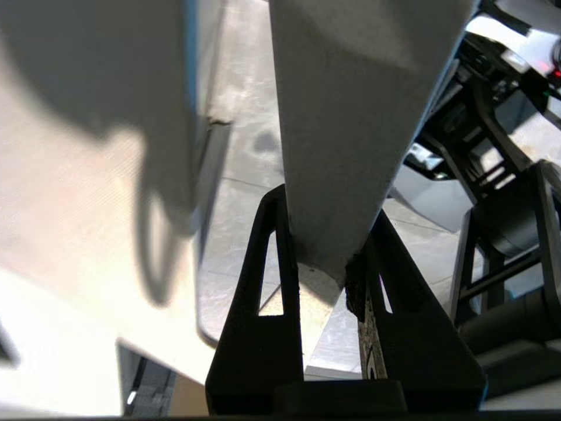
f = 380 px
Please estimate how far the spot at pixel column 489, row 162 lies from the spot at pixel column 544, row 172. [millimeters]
150
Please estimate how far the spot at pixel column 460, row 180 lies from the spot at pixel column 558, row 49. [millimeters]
277
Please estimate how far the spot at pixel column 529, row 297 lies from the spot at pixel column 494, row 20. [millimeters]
508
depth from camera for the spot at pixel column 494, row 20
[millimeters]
648
